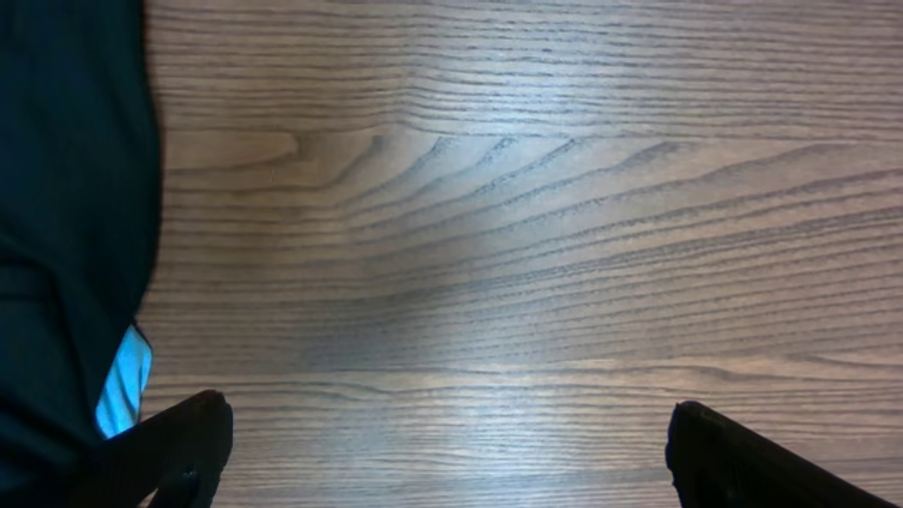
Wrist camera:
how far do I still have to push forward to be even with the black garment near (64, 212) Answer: 111 mm more.
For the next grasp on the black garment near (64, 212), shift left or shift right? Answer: For the black garment near (64, 212), it's left.
